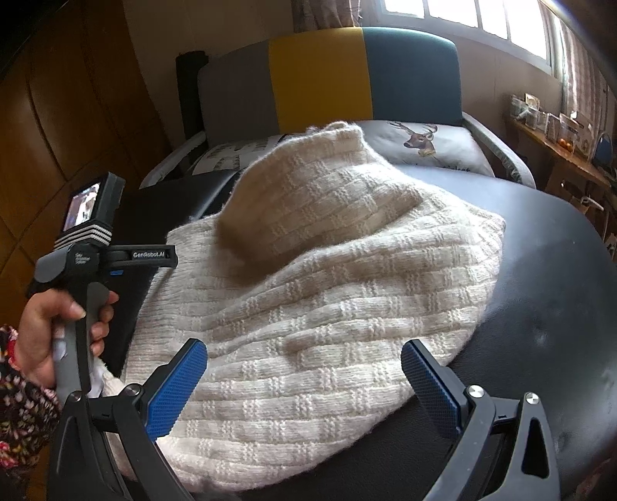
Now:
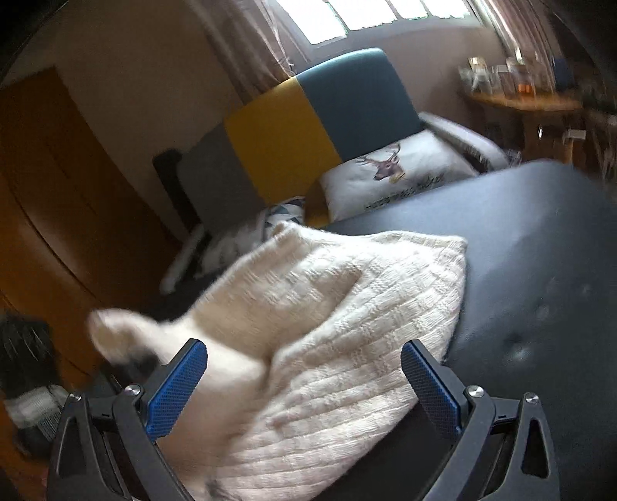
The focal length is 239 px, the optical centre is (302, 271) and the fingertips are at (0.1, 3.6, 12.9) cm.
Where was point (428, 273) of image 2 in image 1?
[475, 231]
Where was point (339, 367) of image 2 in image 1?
[390, 287]
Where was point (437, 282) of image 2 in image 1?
[483, 243]
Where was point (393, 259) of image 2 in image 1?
[452, 202]
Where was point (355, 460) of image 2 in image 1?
[389, 413]
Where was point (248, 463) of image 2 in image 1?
[234, 400]
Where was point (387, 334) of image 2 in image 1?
[445, 268]
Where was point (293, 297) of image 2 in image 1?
[342, 196]
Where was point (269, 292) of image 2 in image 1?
[313, 183]
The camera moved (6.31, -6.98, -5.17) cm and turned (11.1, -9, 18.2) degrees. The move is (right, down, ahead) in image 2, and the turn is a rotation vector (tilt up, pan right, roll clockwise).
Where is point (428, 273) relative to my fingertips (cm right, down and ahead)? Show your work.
In image 1: (475, 231)
Lens distortion: too large to triangulate
Estimated depth: about 23.9 cm
Right of the camera: about 13.9 cm
Down from the camera: about 0.2 cm
Offset = (right, down, depth) - fingertips = (13.9, 0.2, 23.9) - (0.1, 3.6, 12.9) = (13.8, -3.4, 11.0) cm
Between the fingers? no
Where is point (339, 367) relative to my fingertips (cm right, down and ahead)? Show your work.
In image 1: (390, 287)
Lens distortion: small
Corrected for the turn = (390, 287) rotated by (-11.1, 9, -18.2) degrees = (446, 299)
Parallax in x = 446 - 339 = 107 px
Pixels from centre = 446 - 302 = 144 px
Depth = (focal length * move right - pixels from centre * move ahead) / parallax = (239 * 6.31 - 144 * (-5.17)) / 107 = (1508.09 - (-744.48)) / 107 = 2252.57 / 107 = 21.1 cm
Right of the camera: about 3.4 cm
Down from the camera: about 9.0 cm
Offset = (right, down, depth) - fingertips = (3.4, 9.0, 21.1) - (0.1, 3.6, 12.9) = (3.3, 5.4, 8.2) cm
Between the fingers? no
